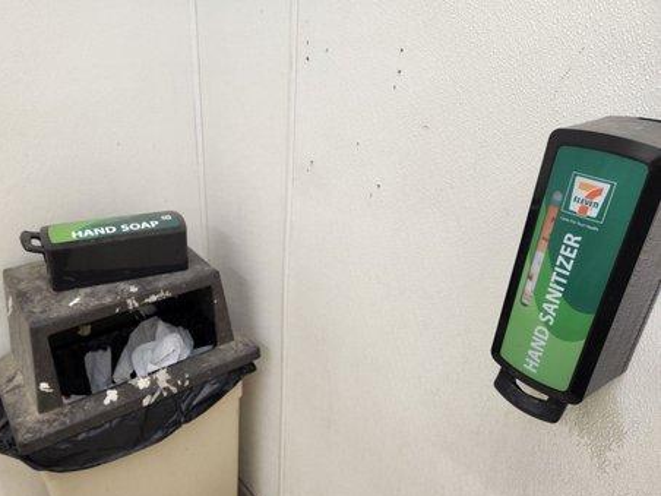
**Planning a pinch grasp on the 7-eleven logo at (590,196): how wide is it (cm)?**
4.4 cm

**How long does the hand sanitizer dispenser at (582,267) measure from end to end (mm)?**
278 mm

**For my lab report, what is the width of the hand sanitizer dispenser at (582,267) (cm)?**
12.6 cm

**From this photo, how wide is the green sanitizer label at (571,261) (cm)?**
7.5 cm

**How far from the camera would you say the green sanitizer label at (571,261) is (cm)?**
56.7 cm

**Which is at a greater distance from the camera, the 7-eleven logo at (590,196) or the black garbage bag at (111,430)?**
the black garbage bag

